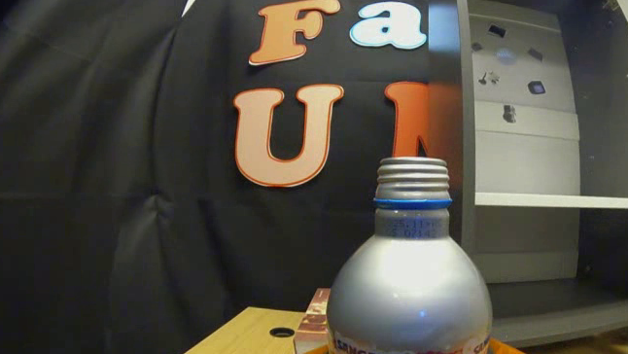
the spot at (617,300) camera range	29.8 cm
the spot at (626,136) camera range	35.6 cm
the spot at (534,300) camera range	40.0 cm
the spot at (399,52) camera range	81.3 cm
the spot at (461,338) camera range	7.7 cm
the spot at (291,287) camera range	82.3 cm
